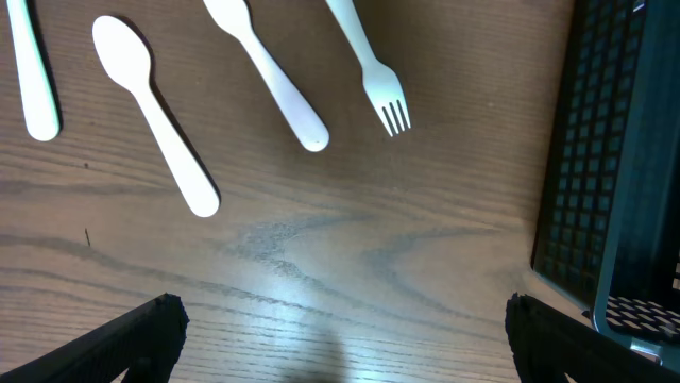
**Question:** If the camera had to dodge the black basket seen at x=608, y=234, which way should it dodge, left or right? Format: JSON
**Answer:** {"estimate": "left"}

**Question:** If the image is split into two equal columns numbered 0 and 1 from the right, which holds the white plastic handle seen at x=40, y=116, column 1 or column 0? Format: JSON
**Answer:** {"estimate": "column 1"}

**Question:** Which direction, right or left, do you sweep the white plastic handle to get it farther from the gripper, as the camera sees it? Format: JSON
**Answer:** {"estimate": "left"}

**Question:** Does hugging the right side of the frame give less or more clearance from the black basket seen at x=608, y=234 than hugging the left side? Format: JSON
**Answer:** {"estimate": "less"}

